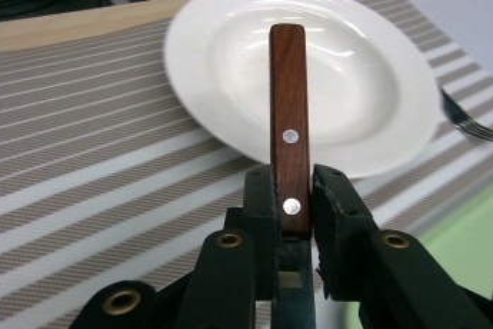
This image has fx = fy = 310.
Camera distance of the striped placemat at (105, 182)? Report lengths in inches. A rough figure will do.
8 in
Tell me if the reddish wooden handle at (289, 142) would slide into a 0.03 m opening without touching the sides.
yes
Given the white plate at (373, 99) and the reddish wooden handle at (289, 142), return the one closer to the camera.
the reddish wooden handle
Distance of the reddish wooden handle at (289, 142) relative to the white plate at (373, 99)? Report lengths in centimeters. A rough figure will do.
18 cm
